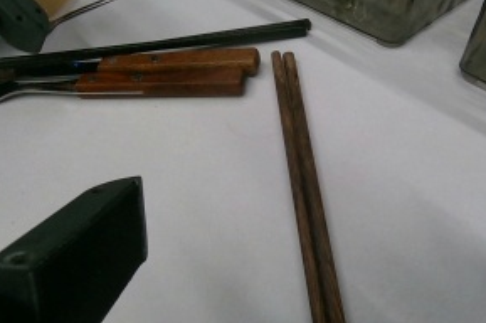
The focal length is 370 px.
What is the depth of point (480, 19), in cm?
18.3
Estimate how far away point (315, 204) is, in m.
0.156
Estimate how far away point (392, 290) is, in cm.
13.5
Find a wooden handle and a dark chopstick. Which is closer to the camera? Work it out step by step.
Wooden handle: at (219, 81), depth ≈ 20.0 cm
Dark chopstick: at (318, 261), depth ≈ 14.2 cm
Depths: 14.2 < 20.0
Answer: dark chopstick
